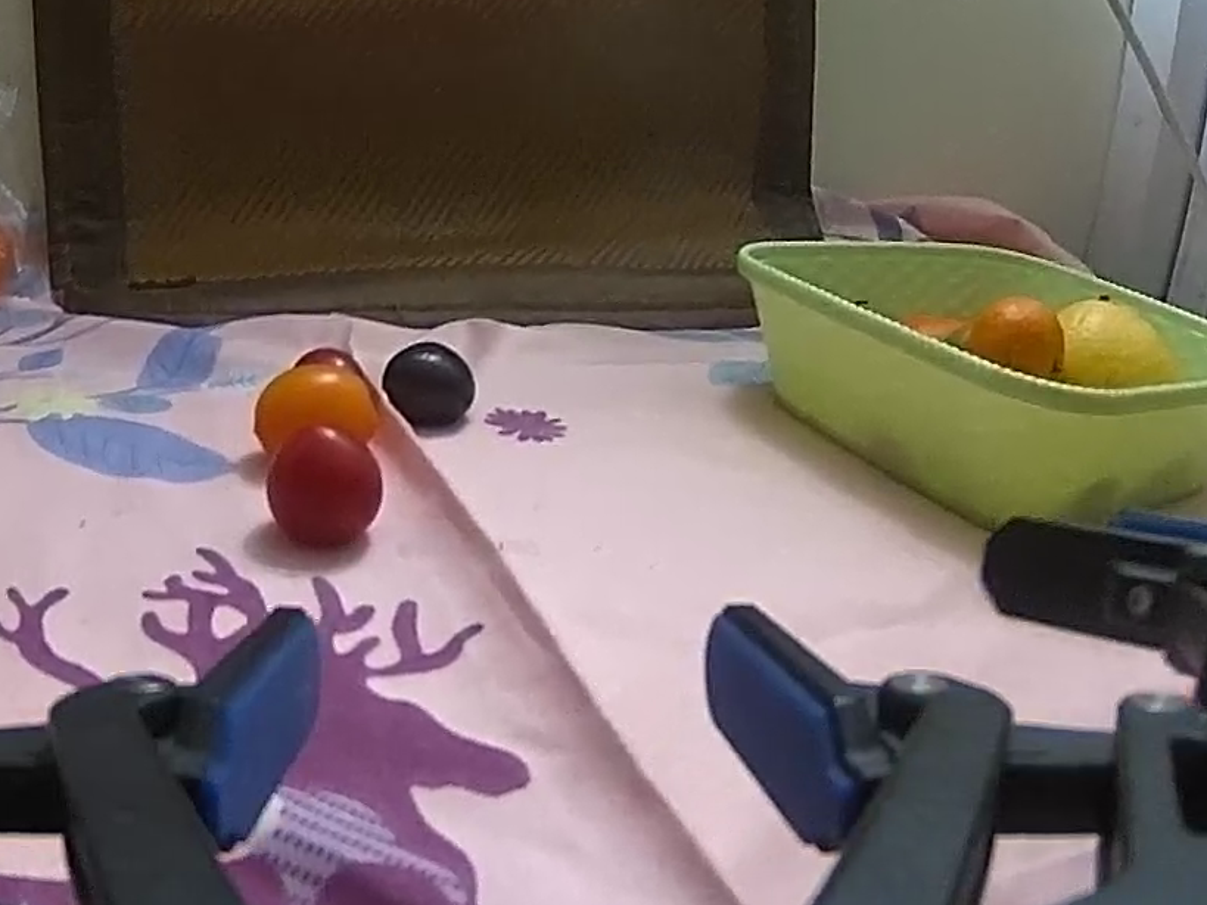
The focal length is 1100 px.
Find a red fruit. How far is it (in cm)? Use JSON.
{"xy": [326, 476], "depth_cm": 25.9}
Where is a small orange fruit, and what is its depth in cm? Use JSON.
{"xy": [1014, 329], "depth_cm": 31.1}
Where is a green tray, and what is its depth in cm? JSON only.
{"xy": [998, 442], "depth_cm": 29.0}
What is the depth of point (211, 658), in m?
0.218
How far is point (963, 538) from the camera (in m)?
0.300
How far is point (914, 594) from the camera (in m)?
0.269
